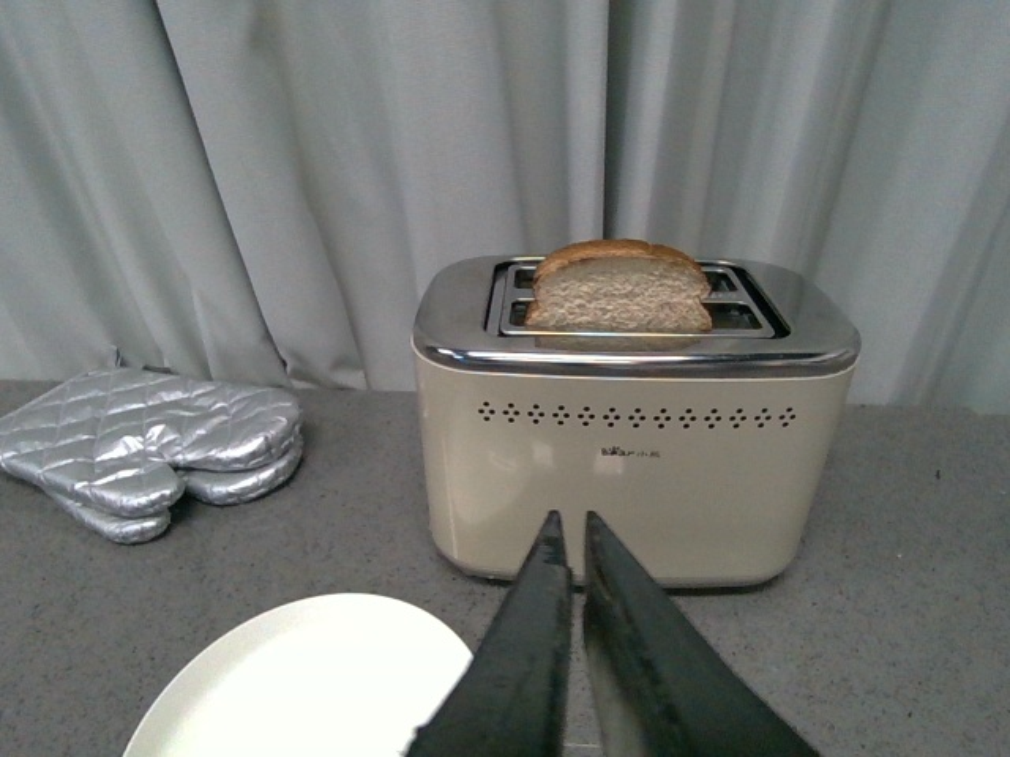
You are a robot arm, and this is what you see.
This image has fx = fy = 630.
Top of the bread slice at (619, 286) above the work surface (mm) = 221
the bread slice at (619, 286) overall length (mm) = 94
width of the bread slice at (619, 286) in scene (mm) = 49
